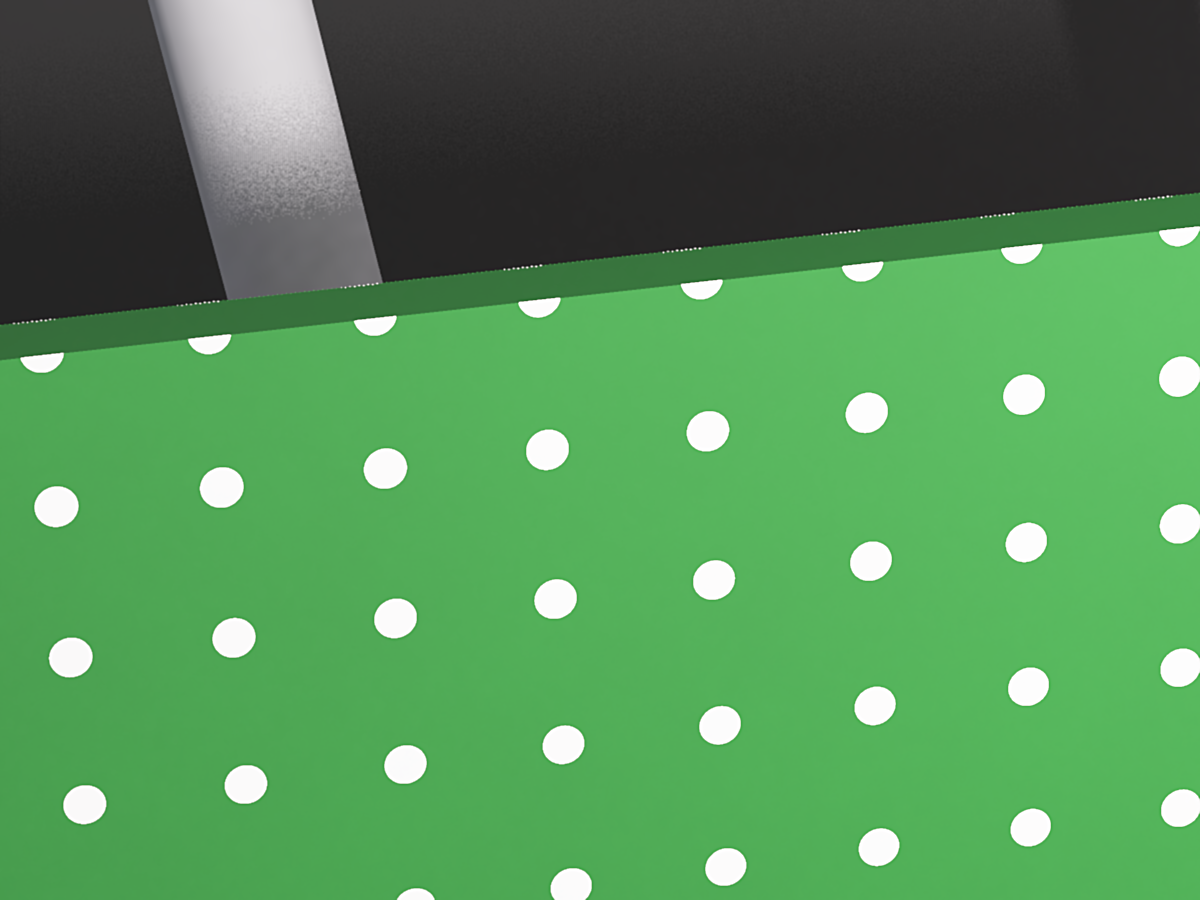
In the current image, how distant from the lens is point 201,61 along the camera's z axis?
189.6cm

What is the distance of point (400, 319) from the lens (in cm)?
105.1

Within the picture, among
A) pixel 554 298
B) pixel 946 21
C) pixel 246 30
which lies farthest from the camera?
pixel 946 21

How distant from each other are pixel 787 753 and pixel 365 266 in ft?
2.84

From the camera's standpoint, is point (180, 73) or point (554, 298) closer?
point (554, 298)

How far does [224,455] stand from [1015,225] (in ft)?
0.57

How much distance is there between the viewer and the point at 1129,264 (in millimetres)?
1077

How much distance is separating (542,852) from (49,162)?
1491mm

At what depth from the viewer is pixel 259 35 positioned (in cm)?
189.2

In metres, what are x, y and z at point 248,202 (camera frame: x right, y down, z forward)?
(-0.132, -0.093, 1.921)

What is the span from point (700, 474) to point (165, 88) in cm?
150.4

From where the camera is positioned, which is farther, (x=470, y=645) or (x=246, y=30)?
(x=246, y=30)

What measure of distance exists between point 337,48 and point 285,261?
0.64 meters

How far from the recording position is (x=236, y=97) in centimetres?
190.1

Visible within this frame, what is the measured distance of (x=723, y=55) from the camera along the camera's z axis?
102.30 inches

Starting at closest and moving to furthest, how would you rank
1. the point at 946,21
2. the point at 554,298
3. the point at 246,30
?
the point at 554,298 → the point at 246,30 → the point at 946,21

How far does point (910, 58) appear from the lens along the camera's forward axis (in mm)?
2618

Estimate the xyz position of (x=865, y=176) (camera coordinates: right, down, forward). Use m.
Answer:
(0.137, -0.141, 2.638)

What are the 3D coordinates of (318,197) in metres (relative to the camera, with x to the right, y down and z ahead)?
(-0.106, -0.095, 1.925)

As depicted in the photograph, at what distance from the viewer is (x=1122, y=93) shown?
2.65 metres

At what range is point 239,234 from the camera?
1931mm

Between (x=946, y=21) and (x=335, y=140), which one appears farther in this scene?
(x=946, y=21)

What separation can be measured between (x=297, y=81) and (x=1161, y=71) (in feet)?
2.77
